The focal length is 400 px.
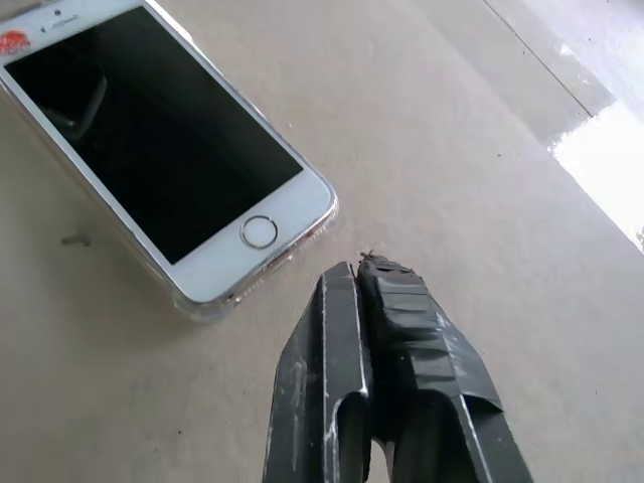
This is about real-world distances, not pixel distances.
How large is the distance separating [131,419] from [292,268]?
0.199 feet

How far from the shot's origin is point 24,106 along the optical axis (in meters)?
0.12

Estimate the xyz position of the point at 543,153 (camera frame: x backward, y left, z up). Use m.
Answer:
(-0.166, -0.095, 0.037)

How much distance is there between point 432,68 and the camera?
6.80 inches

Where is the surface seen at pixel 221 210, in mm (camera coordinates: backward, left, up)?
(-120, 29, 9)

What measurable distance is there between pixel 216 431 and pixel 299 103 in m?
0.12

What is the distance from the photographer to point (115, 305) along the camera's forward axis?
0.11 meters

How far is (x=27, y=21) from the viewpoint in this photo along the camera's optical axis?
0.437 ft

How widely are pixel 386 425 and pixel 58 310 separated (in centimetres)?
9.4

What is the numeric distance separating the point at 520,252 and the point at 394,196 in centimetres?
5.1

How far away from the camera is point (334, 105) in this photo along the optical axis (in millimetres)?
157

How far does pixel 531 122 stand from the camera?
0.561ft

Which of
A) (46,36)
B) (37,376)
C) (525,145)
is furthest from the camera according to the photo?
(525,145)

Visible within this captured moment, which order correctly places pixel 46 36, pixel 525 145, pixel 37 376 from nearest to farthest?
pixel 37 376, pixel 46 36, pixel 525 145

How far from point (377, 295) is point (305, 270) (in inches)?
2.21

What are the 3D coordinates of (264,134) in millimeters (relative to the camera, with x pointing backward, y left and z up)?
(-132, 18, 35)

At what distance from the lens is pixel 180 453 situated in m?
0.10

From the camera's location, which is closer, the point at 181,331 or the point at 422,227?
the point at 181,331

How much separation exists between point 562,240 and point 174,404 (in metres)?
0.15

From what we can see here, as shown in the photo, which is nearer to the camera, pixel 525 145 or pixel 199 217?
pixel 199 217

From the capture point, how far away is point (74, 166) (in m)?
0.12

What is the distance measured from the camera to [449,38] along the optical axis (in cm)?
18.0

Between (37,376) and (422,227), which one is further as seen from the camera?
(422,227)
